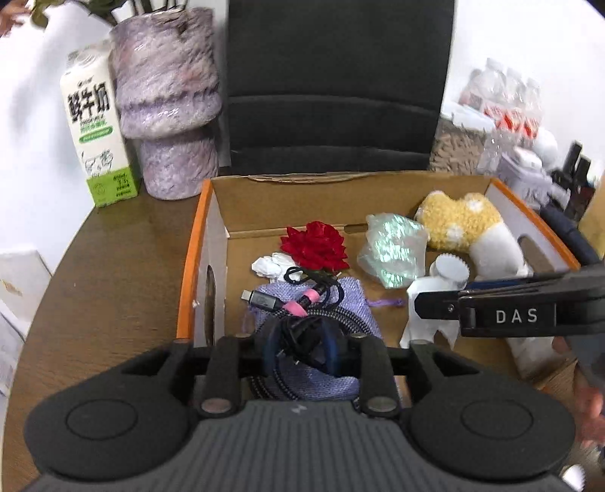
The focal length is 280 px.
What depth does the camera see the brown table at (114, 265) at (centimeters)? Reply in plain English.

It's about 25.5 centimetres away.

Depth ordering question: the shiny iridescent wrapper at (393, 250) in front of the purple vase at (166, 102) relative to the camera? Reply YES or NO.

YES

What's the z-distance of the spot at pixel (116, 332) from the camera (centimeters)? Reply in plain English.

About 19.8 centimetres.

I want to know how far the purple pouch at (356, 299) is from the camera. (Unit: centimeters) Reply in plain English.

I'd say 21.8 centimetres.

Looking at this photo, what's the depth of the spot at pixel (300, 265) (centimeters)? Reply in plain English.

Looks like 22.8 centimetres.

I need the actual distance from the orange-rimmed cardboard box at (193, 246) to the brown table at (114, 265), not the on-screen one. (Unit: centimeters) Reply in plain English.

~15.6 centimetres

